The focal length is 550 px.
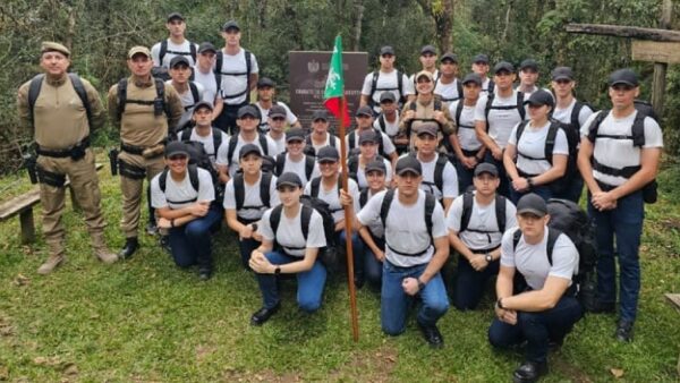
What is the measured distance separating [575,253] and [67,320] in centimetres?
517

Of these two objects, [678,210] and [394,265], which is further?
[678,210]

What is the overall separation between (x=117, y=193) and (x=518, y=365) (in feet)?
23.8

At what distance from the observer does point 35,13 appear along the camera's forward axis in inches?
512

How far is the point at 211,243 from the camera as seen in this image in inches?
304

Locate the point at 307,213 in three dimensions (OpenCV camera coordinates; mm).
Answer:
(-337, 231, 5789)

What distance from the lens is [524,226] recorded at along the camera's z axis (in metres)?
4.69

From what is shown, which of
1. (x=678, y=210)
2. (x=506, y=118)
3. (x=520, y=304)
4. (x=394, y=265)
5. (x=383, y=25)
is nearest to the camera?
(x=520, y=304)

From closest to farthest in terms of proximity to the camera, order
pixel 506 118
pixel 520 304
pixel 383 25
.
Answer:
pixel 520 304, pixel 506 118, pixel 383 25

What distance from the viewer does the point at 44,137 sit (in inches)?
256

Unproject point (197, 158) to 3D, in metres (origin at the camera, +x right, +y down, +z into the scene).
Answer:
(-1.78, -0.42, 6.92)

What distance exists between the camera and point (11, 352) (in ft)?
17.7

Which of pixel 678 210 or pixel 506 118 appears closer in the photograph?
pixel 506 118

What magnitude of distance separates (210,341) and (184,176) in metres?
2.09

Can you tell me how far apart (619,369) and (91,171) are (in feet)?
20.6

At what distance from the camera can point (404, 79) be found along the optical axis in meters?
8.66

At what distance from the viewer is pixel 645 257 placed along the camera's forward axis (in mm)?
7535

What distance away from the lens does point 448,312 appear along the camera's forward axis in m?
6.15

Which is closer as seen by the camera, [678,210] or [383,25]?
[678,210]

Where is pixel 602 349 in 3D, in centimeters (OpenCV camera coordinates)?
(258, 156, 546)

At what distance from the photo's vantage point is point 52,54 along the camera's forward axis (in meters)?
6.26

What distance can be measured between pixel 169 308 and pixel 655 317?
5338mm

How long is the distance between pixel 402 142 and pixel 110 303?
167 inches
